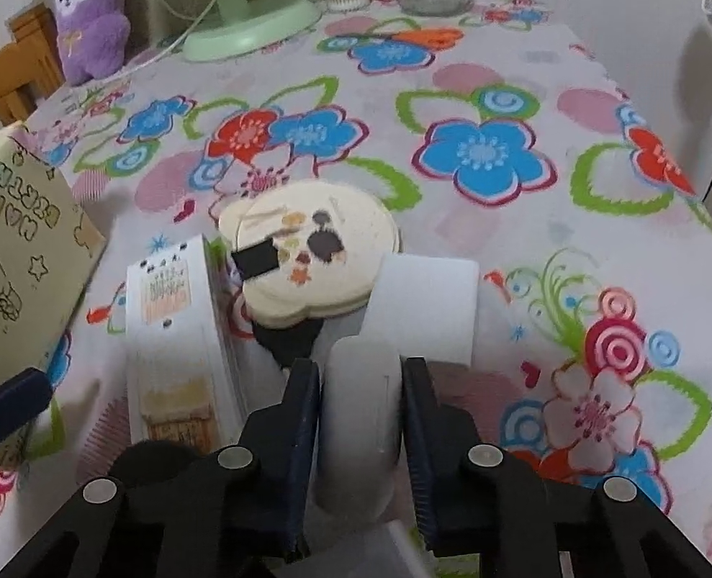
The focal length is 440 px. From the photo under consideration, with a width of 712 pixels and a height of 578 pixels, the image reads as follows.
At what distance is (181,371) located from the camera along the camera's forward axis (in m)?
0.157

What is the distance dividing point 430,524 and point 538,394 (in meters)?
0.098

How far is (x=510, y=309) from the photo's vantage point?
0.569 ft

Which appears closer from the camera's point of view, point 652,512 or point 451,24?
point 652,512

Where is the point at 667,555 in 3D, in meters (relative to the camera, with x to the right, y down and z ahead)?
(0.049, 0.043, 0.048)

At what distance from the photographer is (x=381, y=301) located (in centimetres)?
15.8

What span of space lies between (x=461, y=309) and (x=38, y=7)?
2.530ft

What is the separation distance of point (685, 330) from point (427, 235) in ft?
0.418

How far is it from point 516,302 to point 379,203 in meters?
0.079

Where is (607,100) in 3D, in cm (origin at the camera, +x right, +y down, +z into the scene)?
(18.0, -13.2, 25.9)

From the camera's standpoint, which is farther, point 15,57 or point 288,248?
point 15,57

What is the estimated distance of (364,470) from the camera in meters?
0.102

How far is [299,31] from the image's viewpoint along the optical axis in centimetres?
42.7

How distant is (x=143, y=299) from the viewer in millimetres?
185

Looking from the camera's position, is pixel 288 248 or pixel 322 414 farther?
pixel 288 248

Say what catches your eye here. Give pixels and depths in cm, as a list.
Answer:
- bench (505, 83): 28.7 cm
- white box (426, 303): 15.5 cm
- white puck (359, 434): 10.4 cm

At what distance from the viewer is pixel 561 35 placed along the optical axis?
13.32 inches

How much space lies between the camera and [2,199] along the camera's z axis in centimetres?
16.0
